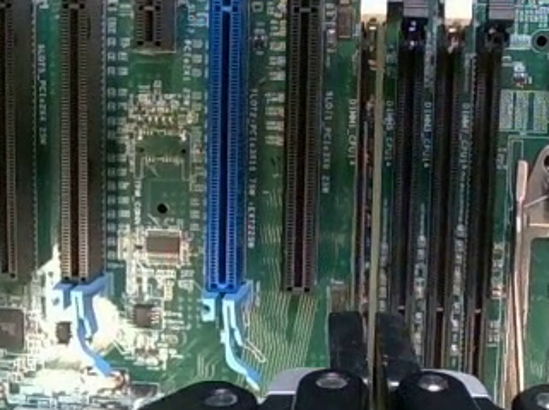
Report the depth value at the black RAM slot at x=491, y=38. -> 17.0 cm
